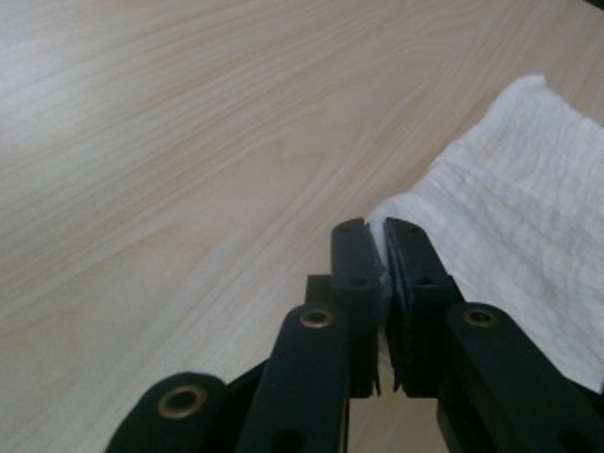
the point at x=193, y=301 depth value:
16.4 centimeters
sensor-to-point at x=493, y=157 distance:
23.9 centimeters
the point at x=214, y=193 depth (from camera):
19.5 centimeters
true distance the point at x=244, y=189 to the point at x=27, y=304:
9.5 centimeters
